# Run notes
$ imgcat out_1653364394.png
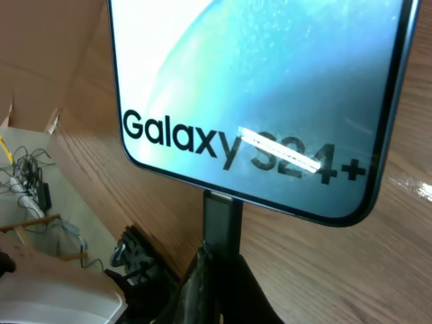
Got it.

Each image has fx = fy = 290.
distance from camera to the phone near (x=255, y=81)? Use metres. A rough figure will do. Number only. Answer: 0.07
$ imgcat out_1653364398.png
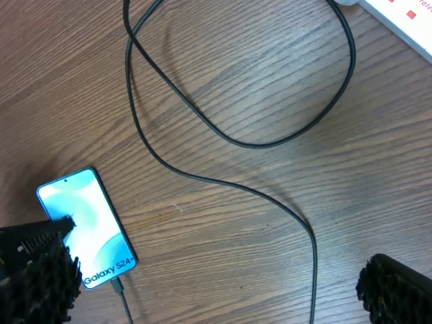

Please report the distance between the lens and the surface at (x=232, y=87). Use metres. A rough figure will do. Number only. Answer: 0.32
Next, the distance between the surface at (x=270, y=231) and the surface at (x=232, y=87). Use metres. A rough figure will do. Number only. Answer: 0.18
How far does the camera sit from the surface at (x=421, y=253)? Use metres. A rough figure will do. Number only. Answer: 0.31
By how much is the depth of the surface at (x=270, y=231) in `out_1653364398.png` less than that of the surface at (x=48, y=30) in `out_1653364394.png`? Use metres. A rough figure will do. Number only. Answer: 0.34
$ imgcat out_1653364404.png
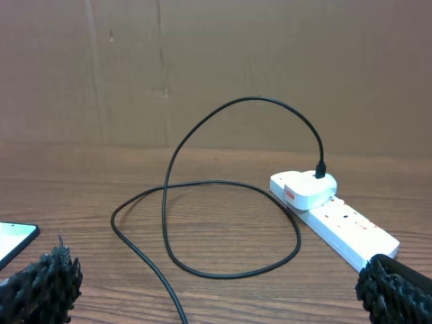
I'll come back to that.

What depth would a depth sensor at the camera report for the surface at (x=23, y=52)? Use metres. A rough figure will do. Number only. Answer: 0.60
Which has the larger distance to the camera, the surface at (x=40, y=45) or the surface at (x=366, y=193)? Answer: surface at (x=40, y=45)
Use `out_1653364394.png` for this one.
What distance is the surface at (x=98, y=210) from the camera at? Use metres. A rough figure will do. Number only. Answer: 0.69
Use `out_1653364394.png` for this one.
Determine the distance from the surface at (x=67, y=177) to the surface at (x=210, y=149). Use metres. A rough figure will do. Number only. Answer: 0.79
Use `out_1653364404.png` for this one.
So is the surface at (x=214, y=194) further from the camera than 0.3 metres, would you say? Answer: Yes.
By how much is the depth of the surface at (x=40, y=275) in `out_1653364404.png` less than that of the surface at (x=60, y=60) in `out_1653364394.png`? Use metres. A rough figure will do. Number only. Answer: 0.68
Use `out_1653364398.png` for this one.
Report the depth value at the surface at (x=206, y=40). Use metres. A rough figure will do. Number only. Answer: 0.32
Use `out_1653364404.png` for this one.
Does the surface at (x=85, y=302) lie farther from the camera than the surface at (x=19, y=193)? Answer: No.
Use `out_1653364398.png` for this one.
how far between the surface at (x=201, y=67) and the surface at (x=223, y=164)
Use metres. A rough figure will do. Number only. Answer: 0.11
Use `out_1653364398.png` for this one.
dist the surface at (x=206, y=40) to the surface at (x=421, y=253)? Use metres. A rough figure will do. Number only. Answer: 0.33
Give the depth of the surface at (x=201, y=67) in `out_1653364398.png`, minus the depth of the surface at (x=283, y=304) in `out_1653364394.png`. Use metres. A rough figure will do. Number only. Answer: -0.10
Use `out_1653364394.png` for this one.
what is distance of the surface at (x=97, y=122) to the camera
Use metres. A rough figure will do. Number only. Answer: 0.72
